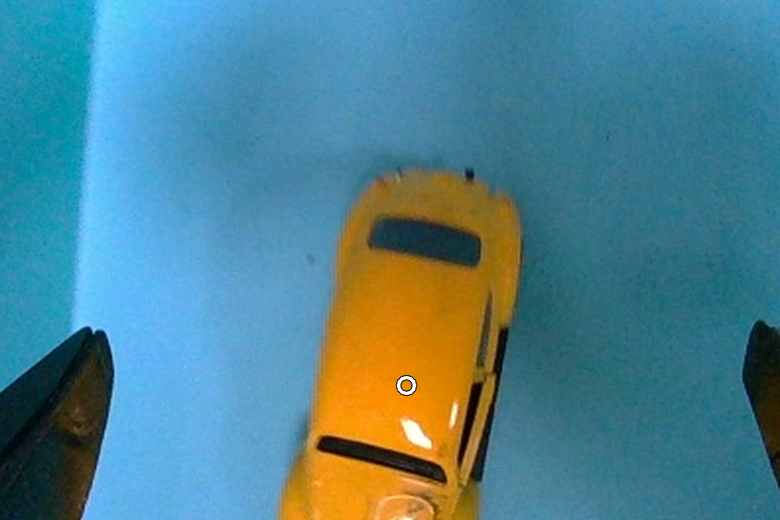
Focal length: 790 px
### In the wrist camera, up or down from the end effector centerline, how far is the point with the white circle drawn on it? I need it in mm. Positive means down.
57

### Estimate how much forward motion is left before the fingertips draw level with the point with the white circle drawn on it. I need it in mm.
48

